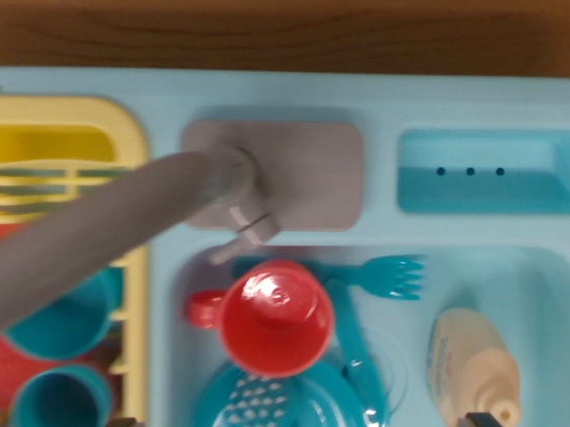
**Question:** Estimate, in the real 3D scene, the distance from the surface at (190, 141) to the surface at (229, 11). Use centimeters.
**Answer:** around 14.8 centimeters

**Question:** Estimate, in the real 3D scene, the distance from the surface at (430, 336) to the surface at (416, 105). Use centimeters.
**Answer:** around 14.2 centimeters

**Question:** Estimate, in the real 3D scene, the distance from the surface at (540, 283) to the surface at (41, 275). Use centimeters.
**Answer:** around 28.4 centimeters

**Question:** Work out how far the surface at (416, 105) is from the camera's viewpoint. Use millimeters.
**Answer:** around 288 millimeters

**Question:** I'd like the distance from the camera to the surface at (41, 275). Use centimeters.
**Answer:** around 13.5 centimeters

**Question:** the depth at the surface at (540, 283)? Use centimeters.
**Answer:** around 34.2 centimeters

